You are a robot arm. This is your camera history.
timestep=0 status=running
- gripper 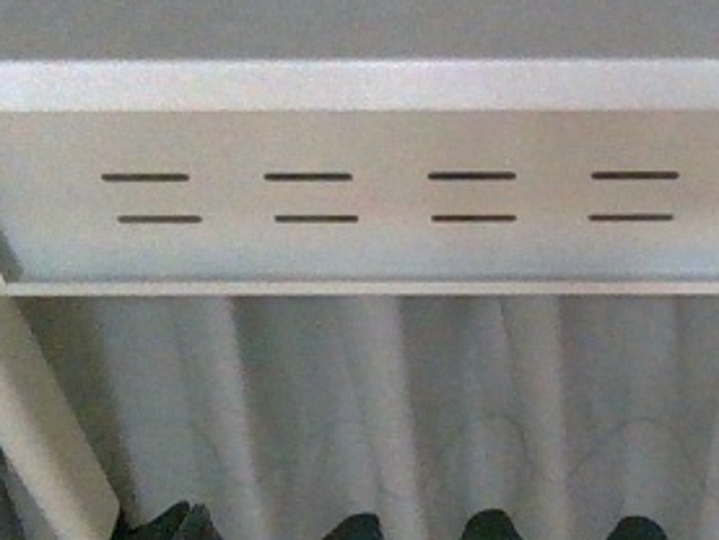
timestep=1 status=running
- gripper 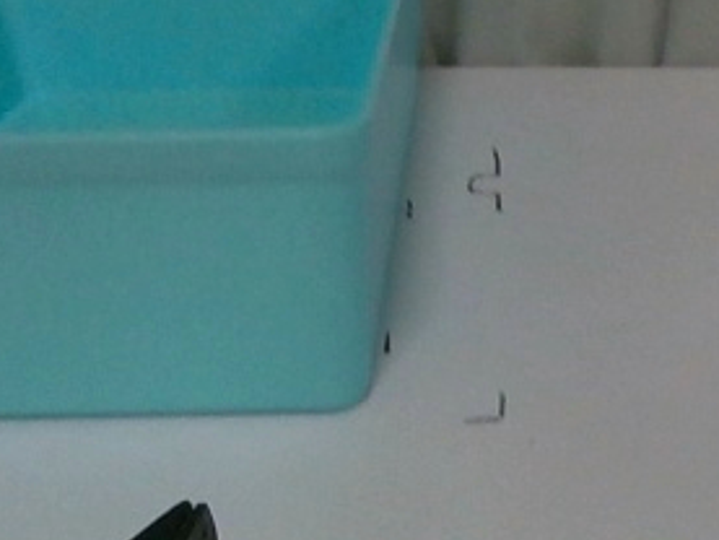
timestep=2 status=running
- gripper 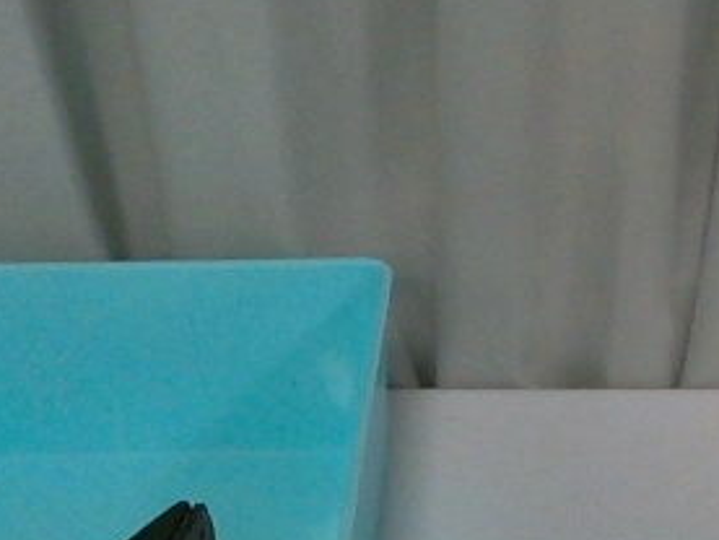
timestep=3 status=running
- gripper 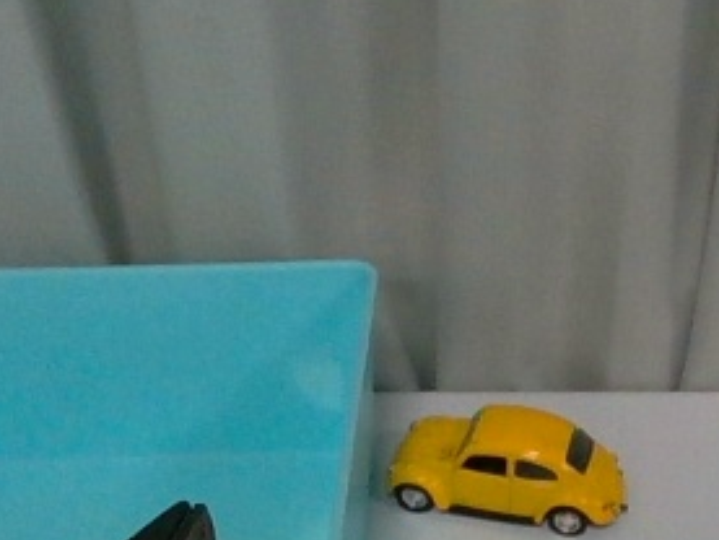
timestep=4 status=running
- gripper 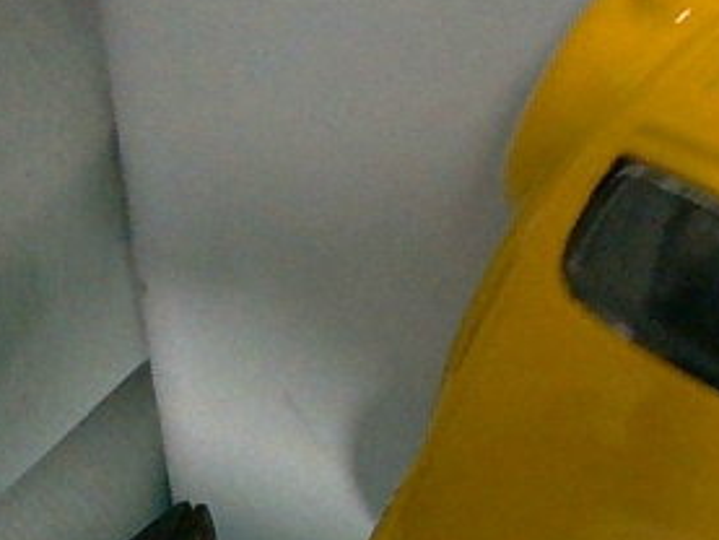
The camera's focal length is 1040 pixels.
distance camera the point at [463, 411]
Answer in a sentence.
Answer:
The range from the camera to the point at [463, 411] is 0.084 m.
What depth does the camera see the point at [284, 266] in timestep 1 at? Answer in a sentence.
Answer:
The point at [284, 266] in timestep 1 is at a depth of 0.338 m.
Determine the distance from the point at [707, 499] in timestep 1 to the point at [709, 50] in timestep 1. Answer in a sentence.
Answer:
The distance of the point at [707, 499] in timestep 1 from the point at [709, 50] in timestep 1 is about 0.350 m.
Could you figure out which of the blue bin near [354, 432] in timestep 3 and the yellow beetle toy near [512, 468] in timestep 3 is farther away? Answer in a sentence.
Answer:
Between the blue bin near [354, 432] in timestep 3 and the yellow beetle toy near [512, 468] in timestep 3, the one lying at greater depth is the yellow beetle toy.
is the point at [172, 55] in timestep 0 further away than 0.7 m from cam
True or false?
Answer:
False.
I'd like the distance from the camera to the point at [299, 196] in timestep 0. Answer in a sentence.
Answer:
As far as I can tell, the point at [299, 196] in timestep 0 is 0.578 m from the camera.
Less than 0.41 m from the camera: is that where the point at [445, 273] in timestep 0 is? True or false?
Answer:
False.
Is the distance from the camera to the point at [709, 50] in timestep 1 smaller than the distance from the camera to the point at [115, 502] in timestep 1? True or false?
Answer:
False.
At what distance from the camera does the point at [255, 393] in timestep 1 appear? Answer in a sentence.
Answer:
Seen from the camera, the point at [255, 393] in timestep 1 lies at a depth of 0.373 m.
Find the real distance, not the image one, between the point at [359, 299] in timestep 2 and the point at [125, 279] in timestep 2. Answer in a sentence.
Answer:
The Euclidean distance from the point at [359, 299] in timestep 2 to the point at [125, 279] in timestep 2 measures 0.099 m.
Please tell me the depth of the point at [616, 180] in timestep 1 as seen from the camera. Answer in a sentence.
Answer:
The point at [616, 180] in timestep 1 has a depth from the camera of 0.522 m.
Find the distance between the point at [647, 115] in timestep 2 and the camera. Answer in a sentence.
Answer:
The distance between the camera and the point at [647, 115] in timestep 2 comes out to 0.439 m.
